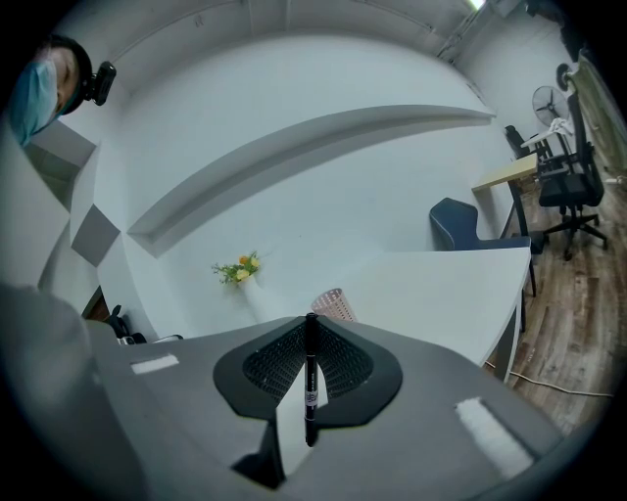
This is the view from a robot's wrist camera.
How far back from the lens is the surface at (332, 206) (centimeters)? Reply in plain English.
Answer:
About 71.2 cm.
Ranking the surface at (201, 151) and the holder at (333, 304) by distance from the camera, which comes out farther? Reply in plain English.
Answer:
The surface at (201, 151) sits farther back.
Say whether the surface at (425, 207) sits closer to the lens than the surface at (215, 302) does.
Answer:
No.
Now find how far the holder at (333, 304) is from the surface at (425, 207). (in centimeters) Reply in plain English.
Answer:
It comes to 87.8 cm.
How much distance separates the camera from the surface at (370, 260) (centimeters)? Reply in plain English.
Answer:
71.1 cm from the camera.
the depth at the surface at (338, 221) (centimeters)? Reply in plain English.
Answer:
Approximately 71.0 cm.
what is distance of the surface at (324, 145) to the camera
(in centimeters) Reply in plain English.
Answer:
About 73.7 cm.
